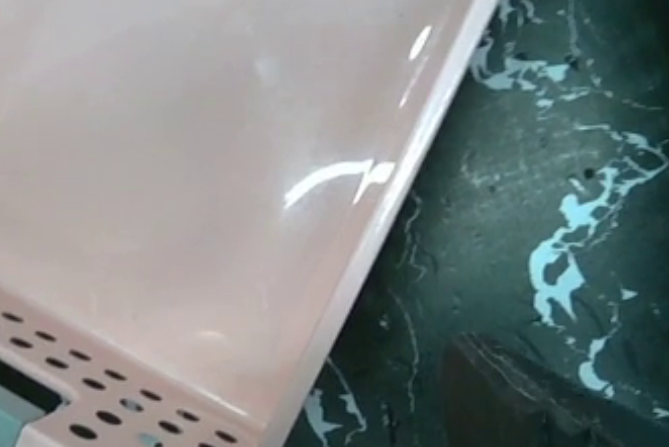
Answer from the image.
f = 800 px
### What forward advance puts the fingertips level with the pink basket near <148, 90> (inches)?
6.0in

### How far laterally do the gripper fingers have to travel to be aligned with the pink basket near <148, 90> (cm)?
2.7cm left

